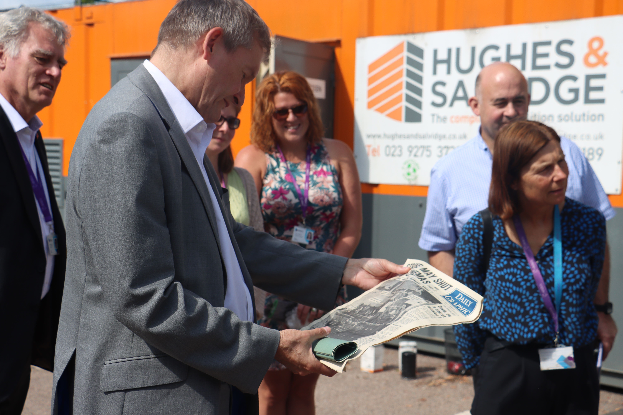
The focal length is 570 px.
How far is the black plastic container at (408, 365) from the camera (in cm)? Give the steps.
Edges: (408, 351), (408, 378)
True span: about 22.9 cm
Span in the image = 378 - 351 = 27 px
Distance = focal length * true span / span in the image = 570 * 22.9 / 27 = 483.4 cm
